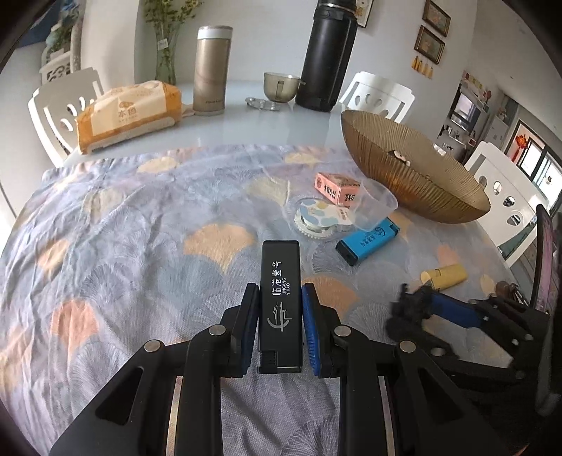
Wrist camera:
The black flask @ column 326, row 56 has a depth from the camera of 0.40 metres.
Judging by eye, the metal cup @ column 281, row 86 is 0.47 metres from the camera.
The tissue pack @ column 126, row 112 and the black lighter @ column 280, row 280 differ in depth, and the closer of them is the black lighter.
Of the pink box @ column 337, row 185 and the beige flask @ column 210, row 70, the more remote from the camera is the beige flask.
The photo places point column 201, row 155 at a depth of 0.26 metres.
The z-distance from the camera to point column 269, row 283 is 0.12 metres.
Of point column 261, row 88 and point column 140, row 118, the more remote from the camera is point column 261, row 88.
